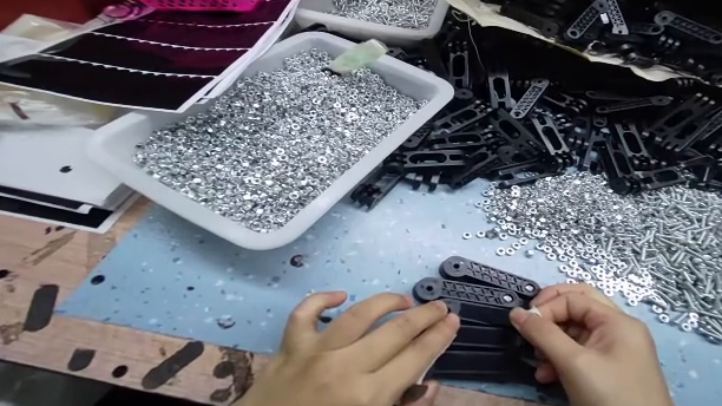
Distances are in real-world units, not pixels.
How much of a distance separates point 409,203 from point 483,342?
14.6cm

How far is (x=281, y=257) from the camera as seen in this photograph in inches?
12.33

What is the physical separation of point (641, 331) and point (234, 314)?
0.26m

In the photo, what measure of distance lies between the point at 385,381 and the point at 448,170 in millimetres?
207

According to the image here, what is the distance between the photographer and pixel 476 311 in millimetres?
271

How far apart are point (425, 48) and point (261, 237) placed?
0.28 meters

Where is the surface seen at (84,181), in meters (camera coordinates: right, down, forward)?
(-0.203, -0.027, 0.326)

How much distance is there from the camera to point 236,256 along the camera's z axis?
1.040ft

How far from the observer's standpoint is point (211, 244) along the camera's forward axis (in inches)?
12.66

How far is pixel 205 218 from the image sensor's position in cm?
26.9

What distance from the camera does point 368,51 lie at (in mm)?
318

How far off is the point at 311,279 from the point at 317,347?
8.0cm

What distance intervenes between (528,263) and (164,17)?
1.679 feet

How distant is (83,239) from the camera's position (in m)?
0.33

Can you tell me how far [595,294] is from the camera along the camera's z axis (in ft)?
0.81

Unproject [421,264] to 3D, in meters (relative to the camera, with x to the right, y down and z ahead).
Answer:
(0.050, 0.063, 0.308)

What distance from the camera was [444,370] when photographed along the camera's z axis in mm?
273

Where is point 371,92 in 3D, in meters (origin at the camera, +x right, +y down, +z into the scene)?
(0.010, -0.152, 0.370)
